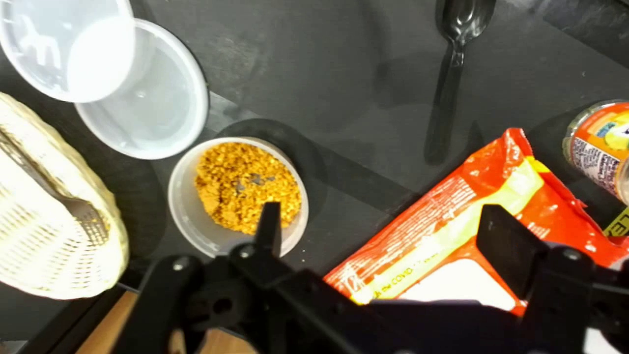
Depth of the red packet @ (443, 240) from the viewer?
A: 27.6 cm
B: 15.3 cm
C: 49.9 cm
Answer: A: 27.6 cm
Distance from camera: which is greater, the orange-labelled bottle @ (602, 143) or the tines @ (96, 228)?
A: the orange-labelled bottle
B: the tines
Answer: B: the tines
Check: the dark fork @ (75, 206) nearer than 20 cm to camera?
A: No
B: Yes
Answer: A: No
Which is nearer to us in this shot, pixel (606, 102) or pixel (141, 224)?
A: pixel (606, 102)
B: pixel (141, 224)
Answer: A: pixel (606, 102)
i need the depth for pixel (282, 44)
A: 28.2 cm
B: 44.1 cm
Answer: A: 28.2 cm
